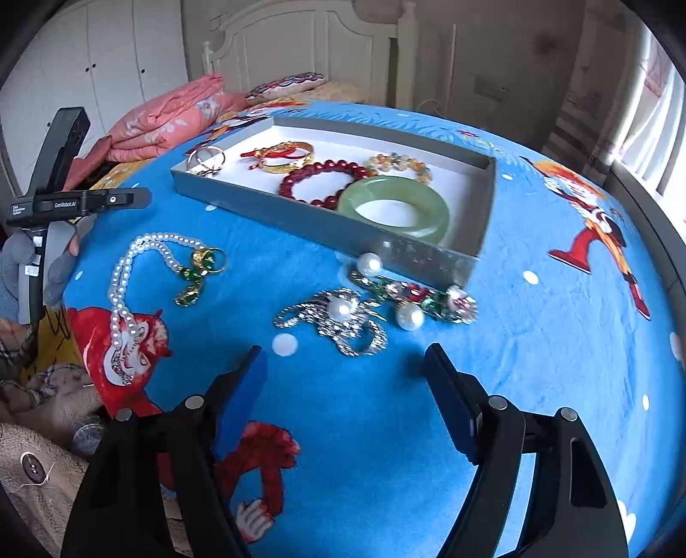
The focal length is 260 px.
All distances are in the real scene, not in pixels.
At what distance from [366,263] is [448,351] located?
2.56 inches

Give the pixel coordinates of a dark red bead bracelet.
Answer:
(321, 183)

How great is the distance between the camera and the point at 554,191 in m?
0.247

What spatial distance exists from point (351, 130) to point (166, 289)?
256 mm

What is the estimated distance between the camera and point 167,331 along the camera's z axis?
0.133 metres

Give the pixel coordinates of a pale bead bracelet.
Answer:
[398,165]

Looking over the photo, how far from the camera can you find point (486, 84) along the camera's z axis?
2.399ft

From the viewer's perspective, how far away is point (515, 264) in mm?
163

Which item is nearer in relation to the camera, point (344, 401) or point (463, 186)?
point (344, 401)

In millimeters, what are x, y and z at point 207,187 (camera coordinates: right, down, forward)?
(-120, -84, 199)

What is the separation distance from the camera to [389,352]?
12.6 cm

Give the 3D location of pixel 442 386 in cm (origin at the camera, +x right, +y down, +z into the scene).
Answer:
(3.7, 3.9, 9.1)

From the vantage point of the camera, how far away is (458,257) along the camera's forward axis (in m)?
0.125

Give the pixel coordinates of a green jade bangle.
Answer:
[396, 208]

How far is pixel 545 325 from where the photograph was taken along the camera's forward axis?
0.129 meters

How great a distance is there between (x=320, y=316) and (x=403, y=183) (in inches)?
4.91

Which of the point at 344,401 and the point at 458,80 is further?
the point at 458,80

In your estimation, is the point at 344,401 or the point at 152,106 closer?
the point at 344,401

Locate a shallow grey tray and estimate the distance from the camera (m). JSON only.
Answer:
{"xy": [300, 216], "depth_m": 0.166}

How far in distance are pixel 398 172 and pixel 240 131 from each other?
20.4 centimetres

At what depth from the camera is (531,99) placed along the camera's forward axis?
0.661 metres
